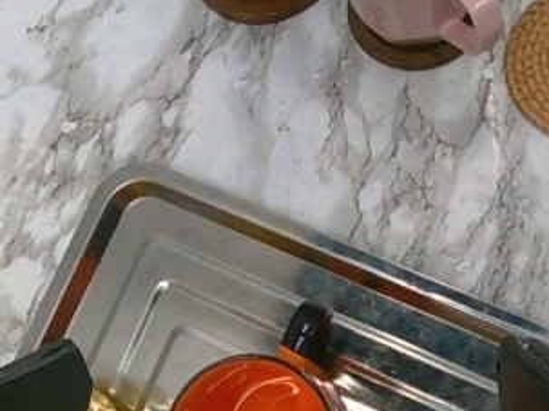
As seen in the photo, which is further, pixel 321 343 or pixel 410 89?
pixel 410 89

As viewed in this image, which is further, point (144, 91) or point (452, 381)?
point (144, 91)

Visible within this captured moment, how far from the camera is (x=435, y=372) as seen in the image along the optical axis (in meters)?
0.402

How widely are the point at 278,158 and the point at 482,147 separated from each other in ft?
0.420

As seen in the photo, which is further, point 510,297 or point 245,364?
point 510,297

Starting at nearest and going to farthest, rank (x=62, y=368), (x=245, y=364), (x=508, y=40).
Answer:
1. (x=62, y=368)
2. (x=245, y=364)
3. (x=508, y=40)

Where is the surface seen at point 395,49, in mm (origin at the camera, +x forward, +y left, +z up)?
(451, -77, 97)

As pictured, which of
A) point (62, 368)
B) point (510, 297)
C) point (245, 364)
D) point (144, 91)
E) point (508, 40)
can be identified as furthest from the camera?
point (144, 91)

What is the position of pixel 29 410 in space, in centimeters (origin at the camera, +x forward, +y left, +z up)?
(12.1, 4.2, -3.5)

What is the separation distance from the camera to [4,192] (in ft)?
1.652

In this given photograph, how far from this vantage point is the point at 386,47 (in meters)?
0.454

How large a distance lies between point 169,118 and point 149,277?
10.8 centimetres

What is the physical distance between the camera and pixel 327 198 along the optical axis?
446 millimetres

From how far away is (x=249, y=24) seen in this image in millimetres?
490

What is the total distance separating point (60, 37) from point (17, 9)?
44 millimetres

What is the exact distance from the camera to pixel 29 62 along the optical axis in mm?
525

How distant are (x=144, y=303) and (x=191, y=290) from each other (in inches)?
1.27

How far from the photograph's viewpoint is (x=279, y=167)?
1.504ft

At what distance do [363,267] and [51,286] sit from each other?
0.203 meters

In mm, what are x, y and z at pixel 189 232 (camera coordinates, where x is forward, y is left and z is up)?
(460, 54, -18)

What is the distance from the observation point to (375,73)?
0.459 metres

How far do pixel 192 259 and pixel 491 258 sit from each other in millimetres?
185

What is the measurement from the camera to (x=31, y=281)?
48.2cm
